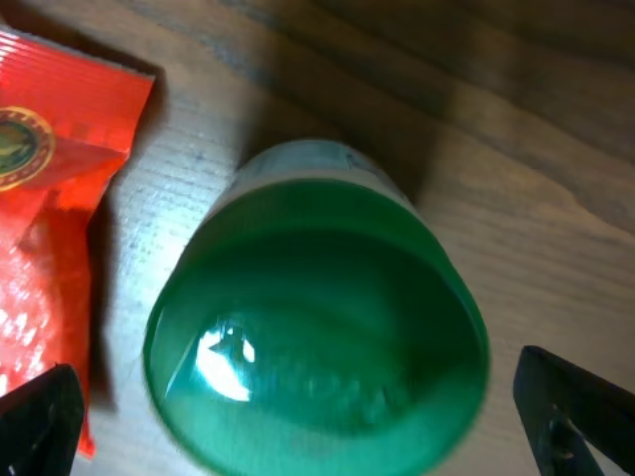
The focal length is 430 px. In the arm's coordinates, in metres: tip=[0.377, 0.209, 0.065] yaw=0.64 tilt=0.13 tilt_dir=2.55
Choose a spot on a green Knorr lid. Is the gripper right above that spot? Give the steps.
Green Knorr lid: pixel (315, 344)
Where the gripper would land: (286, 393)
Offset right in the picture ~ 0.006 m
Offset up in the picture ~ 0.021 m
Picture right, in the arm's axes = (cos(yaw), sin(yaw)) = (cos(0.64), sin(0.64)) = (0.802, 0.597)
Picture up, in the arm's axes = (-sin(yaw), cos(yaw)) = (-0.597, 0.802)
Move = offset right * picture right + offset up * picture up = 0.006 * (0.802, 0.597) + 0.021 * (-0.597, 0.802) = (-0.008, 0.020) m
Goal = tip + move = (0.377, 0.209) + (-0.008, 0.020) = (0.369, 0.229) m
Length of the move = sqrt((-0.008)**2 + 0.020**2) = 0.022 m
Lined up (within 0.02 m)? 0.022 >= 0.02, so no
